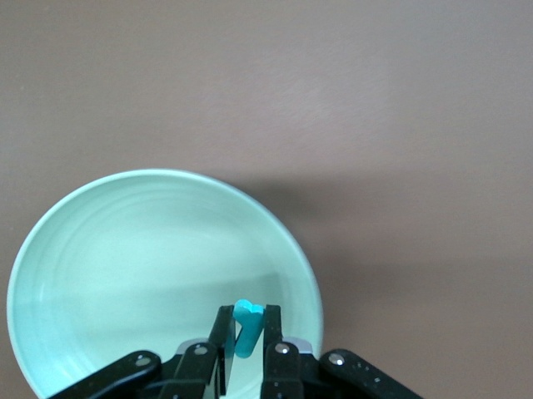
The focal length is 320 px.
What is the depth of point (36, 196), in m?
0.220
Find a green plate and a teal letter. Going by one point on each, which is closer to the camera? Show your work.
Green plate: at (100, 274), depth ≈ 22.1 cm
Teal letter: at (248, 327), depth ≈ 15.4 cm
Compare the depths: 15.4 < 22.1
Answer: teal letter
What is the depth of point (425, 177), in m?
0.212
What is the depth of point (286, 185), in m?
0.215
